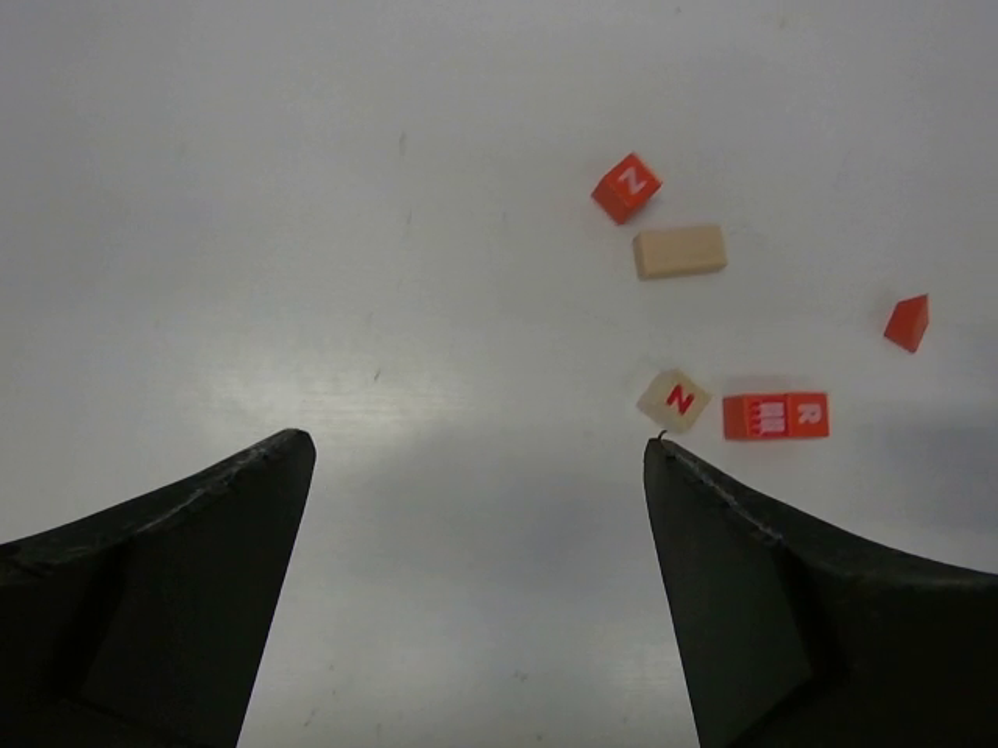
Query: Sweeping across the image from its left edge, which of the red lettered cube seen at (x=621, y=194) or the small red block seen at (x=909, y=320) would the gripper draw level with first?
[A] the small red block
[B] the red lettered cube
Result: B
Query: Would a person facing the camera see the small red block seen at (x=909, y=320) to the left of the tan cube seen at (x=674, y=401)?
[A] yes
[B] no
Result: A
